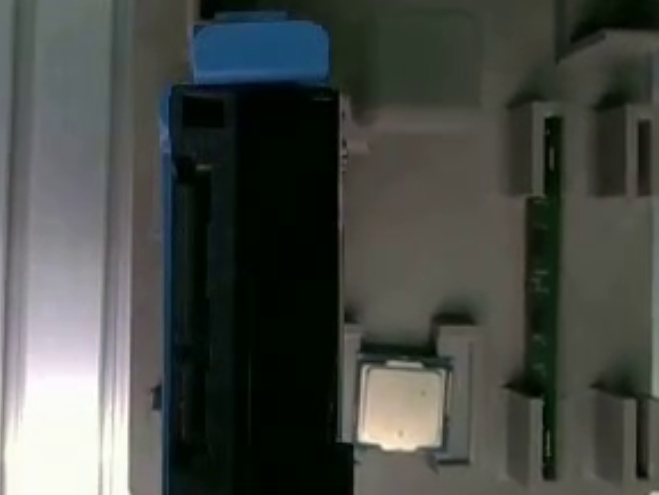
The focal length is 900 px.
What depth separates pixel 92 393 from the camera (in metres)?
0.352

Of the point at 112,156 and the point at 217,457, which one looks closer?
the point at 217,457

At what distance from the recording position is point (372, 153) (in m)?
0.365

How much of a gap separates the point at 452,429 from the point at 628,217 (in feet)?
0.365

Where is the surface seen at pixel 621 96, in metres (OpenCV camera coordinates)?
(0.115, -0.061, 0.381)

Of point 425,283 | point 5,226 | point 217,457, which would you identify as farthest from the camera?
point 425,283

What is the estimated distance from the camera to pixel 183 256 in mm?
122

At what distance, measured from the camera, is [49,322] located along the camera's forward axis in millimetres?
348

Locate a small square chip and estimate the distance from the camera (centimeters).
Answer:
(402, 404), 35.3 centimeters

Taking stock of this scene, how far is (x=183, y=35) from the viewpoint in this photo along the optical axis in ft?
1.145

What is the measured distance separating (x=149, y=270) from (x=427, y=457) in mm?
131

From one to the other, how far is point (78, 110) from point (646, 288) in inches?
9.38

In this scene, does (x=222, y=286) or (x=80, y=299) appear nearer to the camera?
(x=222, y=286)

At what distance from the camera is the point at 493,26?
0.372 metres

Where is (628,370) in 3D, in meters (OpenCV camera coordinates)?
(0.117, 0.049, 0.384)

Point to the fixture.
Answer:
(459, 49)

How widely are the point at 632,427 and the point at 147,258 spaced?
194 mm

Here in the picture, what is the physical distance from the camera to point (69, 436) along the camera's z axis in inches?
13.81

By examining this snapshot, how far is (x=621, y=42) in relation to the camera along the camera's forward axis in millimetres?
344
